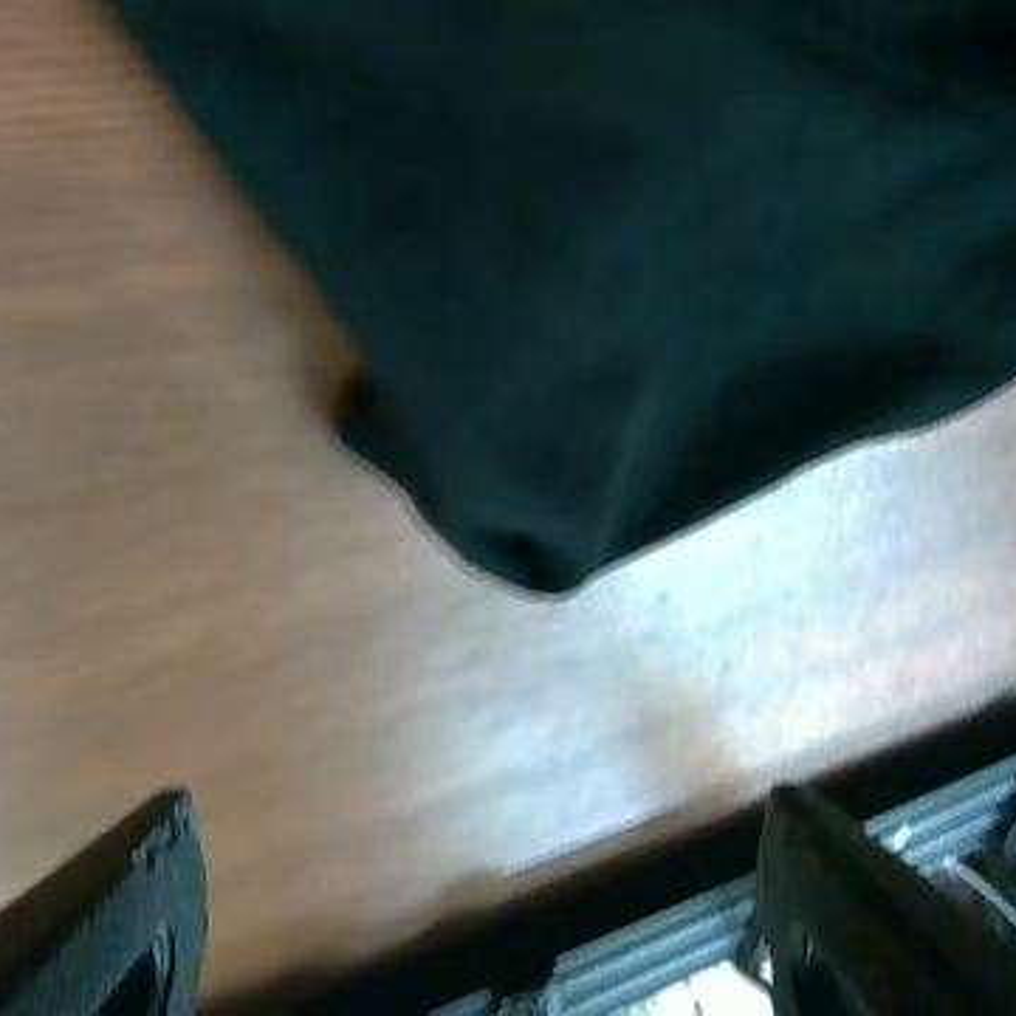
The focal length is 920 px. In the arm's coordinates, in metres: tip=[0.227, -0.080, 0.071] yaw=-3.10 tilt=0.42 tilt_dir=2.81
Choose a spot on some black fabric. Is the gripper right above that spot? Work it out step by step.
Black fabric: at (695, 230)
Spot straight below the gripper: (293, 436)
Error right in the image ≈ 0.076 m
Error up in the image ≈ 0.029 m
Image right, in the arm's axes = (cos(yaw), sin(yaw)) = (cos(-3.10), sin(-3.10)) = (-0.999, -0.042)
Image up, in the arm's axes = (-sin(yaw), cos(yaw)) = (0.042, -0.999)
Move = error right × image right + error up × image up = 0.076 × (-0.999, -0.042) + 0.029 × (0.042, -0.999) = (-0.075, -0.032) m
New position = tip + move = (0.227, -0.080) + (-0.075, -0.032) = (0.152, -0.112) m
Distance to move = √((-0.075)² + (-0.032)²) = 0.082 m
Lined up (within 0.02 m)? 0.082 ≥ 0.02, so no
